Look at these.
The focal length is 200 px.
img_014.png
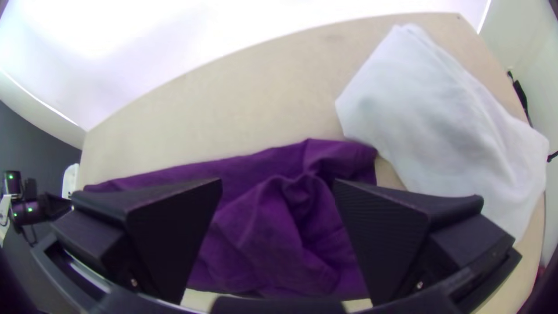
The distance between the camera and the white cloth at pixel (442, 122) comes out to 0.139 metres.
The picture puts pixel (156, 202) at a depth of 0.054 metres.
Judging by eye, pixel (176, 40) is 0.415 metres from the camera.
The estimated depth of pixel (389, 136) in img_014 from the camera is 0.170 metres.
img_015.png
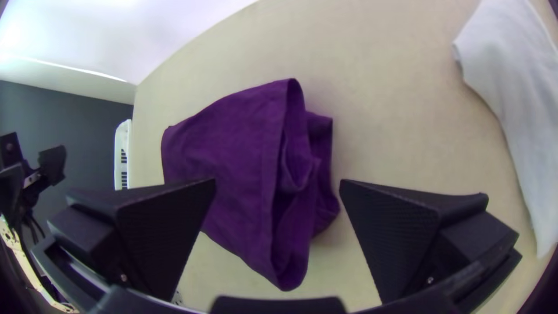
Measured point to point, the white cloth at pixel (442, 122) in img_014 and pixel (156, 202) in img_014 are 0.212 metres apart.
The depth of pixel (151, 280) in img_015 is 0.044 metres.
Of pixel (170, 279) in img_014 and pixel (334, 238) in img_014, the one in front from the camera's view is pixel (170, 279) in img_014.
